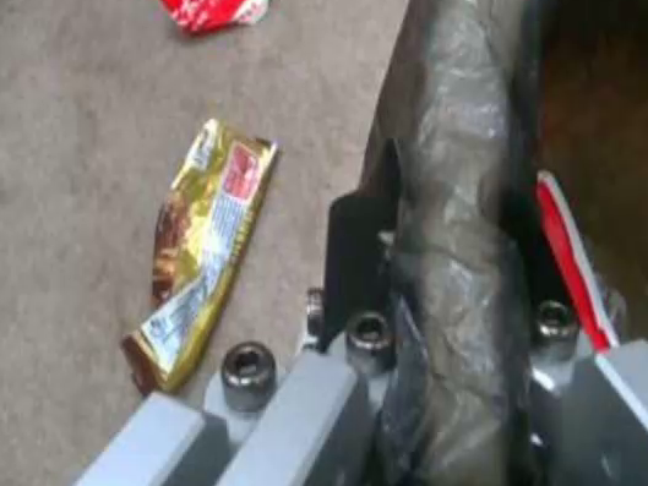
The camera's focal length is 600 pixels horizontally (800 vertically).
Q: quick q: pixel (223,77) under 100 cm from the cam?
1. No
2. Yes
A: 2
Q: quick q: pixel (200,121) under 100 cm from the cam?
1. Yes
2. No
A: 1
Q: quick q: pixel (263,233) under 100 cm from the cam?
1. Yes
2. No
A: 1
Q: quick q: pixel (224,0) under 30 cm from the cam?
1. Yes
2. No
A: 2
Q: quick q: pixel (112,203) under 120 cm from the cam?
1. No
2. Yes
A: 2
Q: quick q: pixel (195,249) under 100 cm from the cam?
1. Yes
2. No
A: 1
